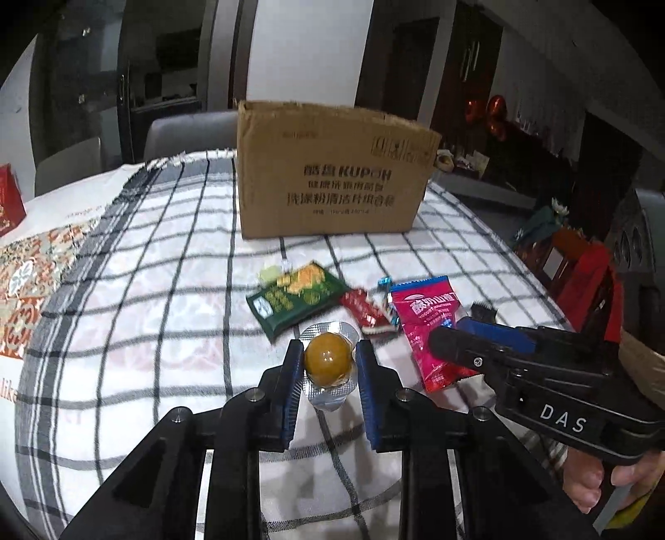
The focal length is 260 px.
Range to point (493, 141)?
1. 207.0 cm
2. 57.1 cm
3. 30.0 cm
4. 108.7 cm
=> 1
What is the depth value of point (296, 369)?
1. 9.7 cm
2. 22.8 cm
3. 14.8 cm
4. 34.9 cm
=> 1
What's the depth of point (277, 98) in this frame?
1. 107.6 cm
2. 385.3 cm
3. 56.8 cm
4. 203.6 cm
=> 1
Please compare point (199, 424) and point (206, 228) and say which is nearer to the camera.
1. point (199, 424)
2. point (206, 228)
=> 1
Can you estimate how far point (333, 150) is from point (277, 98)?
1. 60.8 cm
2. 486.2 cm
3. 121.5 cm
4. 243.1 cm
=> 3
